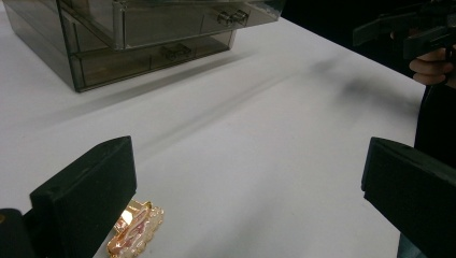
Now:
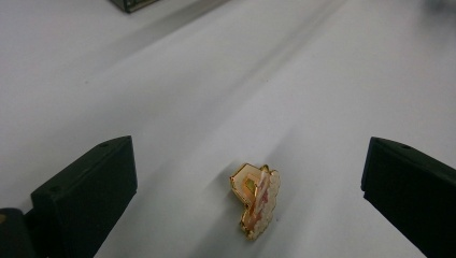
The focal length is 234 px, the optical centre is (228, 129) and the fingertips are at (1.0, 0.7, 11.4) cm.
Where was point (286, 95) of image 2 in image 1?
[194, 151]
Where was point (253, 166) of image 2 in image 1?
[135, 201]
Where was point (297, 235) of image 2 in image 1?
out of view
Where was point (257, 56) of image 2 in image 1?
[176, 123]
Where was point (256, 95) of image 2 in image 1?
[166, 150]
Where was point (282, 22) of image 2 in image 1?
[207, 100]
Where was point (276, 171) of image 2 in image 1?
[157, 208]
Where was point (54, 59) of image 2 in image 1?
[4, 120]
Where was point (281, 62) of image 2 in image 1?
[196, 128]
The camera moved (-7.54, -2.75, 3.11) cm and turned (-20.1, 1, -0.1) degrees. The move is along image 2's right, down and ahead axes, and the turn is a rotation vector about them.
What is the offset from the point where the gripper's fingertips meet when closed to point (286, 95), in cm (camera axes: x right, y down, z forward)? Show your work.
In image 1: (194, 151)
Lens distortion: small
With the camera's turn undone = (194, 151) rotated by (20.1, -1, 0.1) degrees = (189, 67)
Shift in x = 189 − 286 = -97 px
Pixels from centre = 189 − 228 = -39 px
Depth = (focal length × move right − pixels from centre × move ahead) / shift = (234 × (-7.54) − (-39) × 3.11) / (-97) = (-1764.36 − (-121.29)) / (-97) = -1643.07 / (-97) = 16.9 cm
Right of the camera = (x − centre x) × depth / focal length = (286 − 228) × 16.9 / 234 = 4.2 cm
Down from the camera = (y − centre y) × depth / focal length = (95 − 129) × 16.9 / 234 = -2.5 cm
From the fingertips = (right, down, depth) − fingertips = (4.2, -2.5, 16.9) − (1.0, 0.7, 11.4) = (3.2, -3.2, 5.5) cm
Would closing now pinch that exact spot? no
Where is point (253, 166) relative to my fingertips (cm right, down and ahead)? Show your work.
In image 1: (135, 201)
Lens distortion: small
With the camera's turn undone = (135, 201) rotated by (20.1, -1, 0.1) degrees = (134, 117)
Shift in x = 134 − 253 = -119 px
Pixels from centre = 134 − 228 = -94 px
Depth = (focal length × move right − pixels from centre × move ahead) / shift = (234 × (-7.54) − (-94) × 3.11) / (-119) = (-1764.36 − (-292.34)) / (-119) = -1472.02 / (-119) = 12.4 cm
Right of the camera = (x − centre x) × depth / focal length = (253 − 228) × 12.4 / 234 = 1.3 cm
Down from the camera = (y − centre y) × depth / focal length = (166 − 129) × 12.4 / 234 = 2.0 cm
From the fingertips = (right, down, depth) − fingertips = (1.3, 2.0, 12.4) − (1.0, 0.7, 11.4) = (0.3, 1.3, 1.0) cm
Would closing now pinch that exact spot? maybe
